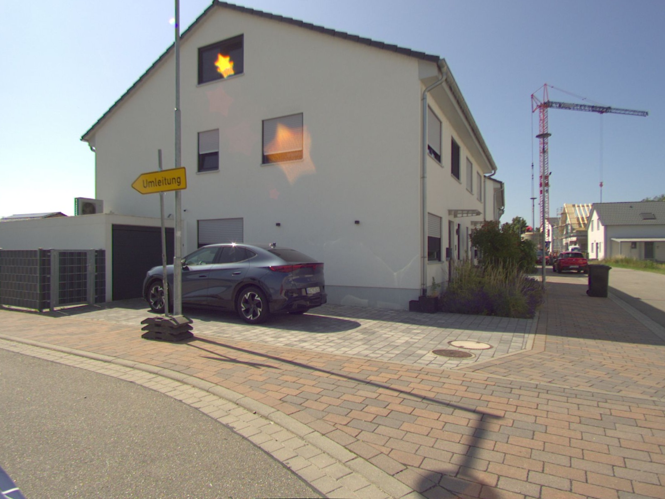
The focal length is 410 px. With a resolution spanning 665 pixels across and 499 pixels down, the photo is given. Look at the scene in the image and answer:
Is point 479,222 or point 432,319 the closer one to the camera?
point 432,319

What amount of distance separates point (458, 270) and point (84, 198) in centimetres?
1287

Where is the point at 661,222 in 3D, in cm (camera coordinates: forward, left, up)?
(5238, -3933, 319)

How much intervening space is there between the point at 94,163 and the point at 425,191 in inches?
510

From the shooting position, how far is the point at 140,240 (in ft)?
40.1

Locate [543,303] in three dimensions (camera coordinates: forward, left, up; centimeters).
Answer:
(1090, -533, -133)

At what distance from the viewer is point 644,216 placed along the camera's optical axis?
53999 mm

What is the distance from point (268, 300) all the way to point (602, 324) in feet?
21.7

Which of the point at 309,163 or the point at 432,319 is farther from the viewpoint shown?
the point at 309,163

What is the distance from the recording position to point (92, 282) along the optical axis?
10.6 metres

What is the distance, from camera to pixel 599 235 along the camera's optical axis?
56785 mm

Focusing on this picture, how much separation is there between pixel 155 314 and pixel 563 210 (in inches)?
3063

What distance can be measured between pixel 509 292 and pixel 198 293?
22.9 feet

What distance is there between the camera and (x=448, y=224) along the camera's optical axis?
1338 cm

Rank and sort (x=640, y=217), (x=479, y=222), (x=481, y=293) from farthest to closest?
(x=640, y=217) > (x=479, y=222) > (x=481, y=293)

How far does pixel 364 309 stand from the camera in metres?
10.3

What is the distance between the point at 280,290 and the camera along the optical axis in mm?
7733

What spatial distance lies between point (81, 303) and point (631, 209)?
64.1 meters

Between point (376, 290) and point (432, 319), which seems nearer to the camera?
point (432, 319)

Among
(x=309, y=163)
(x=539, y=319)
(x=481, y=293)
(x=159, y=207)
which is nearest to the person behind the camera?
(x=539, y=319)

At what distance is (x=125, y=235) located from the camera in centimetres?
1179

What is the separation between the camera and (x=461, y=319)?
9044mm

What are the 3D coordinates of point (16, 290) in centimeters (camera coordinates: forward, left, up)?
(1000, 801, -101)
